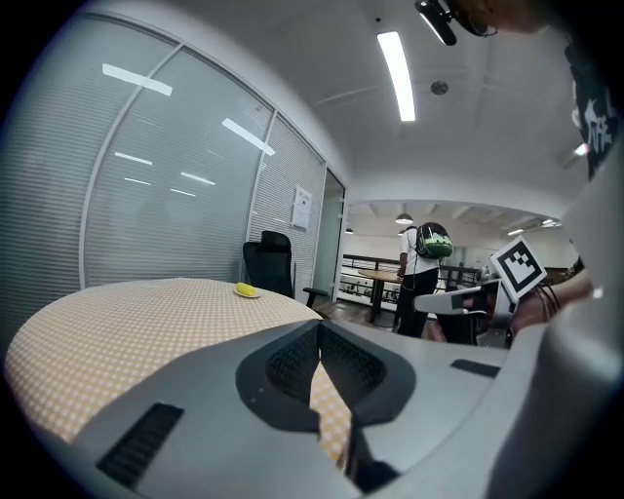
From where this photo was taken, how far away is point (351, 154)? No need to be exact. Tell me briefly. Somewhere near 2.9 m.
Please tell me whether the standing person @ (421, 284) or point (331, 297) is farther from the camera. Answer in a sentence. It would be point (331, 297).
